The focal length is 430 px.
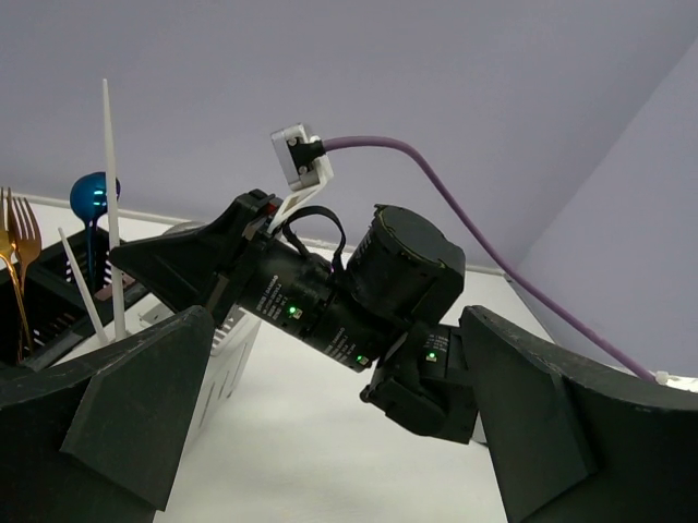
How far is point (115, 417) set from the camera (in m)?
0.090

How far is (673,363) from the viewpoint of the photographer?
78.6 centimetres

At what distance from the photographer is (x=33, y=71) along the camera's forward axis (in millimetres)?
574

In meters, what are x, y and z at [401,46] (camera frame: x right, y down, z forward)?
(0.080, -0.355, 0.680)

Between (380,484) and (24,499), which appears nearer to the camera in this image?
(24,499)

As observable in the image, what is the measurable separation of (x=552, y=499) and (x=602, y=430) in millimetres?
27

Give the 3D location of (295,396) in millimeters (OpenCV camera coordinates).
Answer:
(-75, 169, 562)

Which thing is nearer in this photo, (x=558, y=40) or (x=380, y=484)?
(x=380, y=484)

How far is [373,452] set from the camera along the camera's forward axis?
1.776 ft

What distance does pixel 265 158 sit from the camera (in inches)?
29.40

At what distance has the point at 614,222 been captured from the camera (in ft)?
2.999

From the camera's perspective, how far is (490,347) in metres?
0.124

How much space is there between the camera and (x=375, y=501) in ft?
1.616

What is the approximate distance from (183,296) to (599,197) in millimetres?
950

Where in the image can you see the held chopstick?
(110,197)

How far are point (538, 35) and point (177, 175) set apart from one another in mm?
664

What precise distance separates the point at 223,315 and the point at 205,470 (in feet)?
0.809

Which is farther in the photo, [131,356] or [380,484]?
[380,484]
